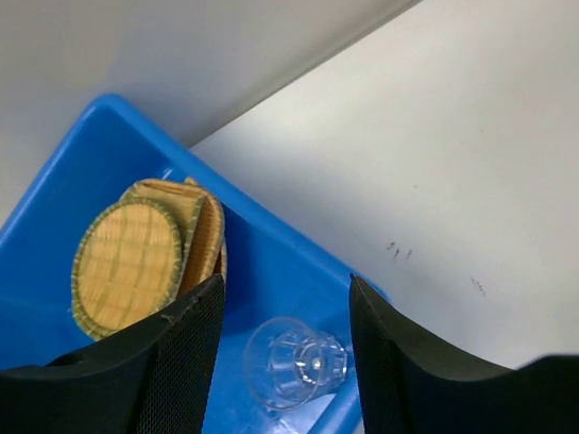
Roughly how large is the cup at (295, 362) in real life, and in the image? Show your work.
Actual size ≈ 8.2 cm
Edge pixels: (277, 317), (310, 400)
Apparent size = √((310 - 277)² + (400 - 317)²) = 89 px
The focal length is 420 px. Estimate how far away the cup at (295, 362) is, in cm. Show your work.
Depth = focal length × actual size / apparent size = 420 × 8.2 / 89 = 38.7 cm
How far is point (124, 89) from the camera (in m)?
0.545
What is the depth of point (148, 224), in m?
0.529
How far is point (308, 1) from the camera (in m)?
0.520
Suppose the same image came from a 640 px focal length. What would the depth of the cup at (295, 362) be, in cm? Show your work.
Depth = focal length × actual size / apparent size = 640 × 8.2 / 89 = 59.0 cm
